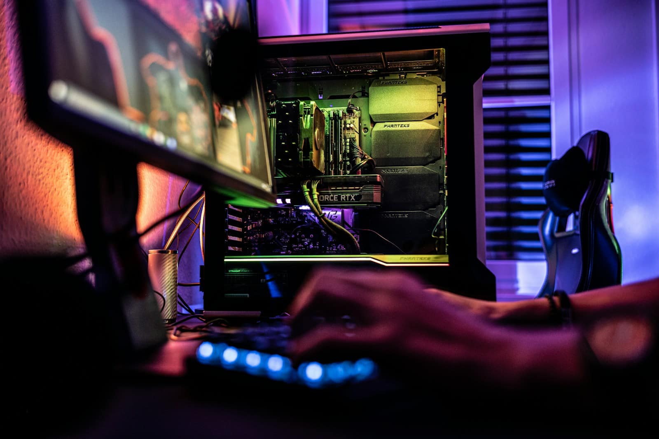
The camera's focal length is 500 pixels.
The range from the camera to the metal tumbler is 806 mm.
The distance from the keyboard near (275, 360) to the cpu cooler near (299, 138) is 624 mm.
The distance separating the monitor stand near (117, 250) and the metal tumbler near (164, 281) is roughly 232 mm.
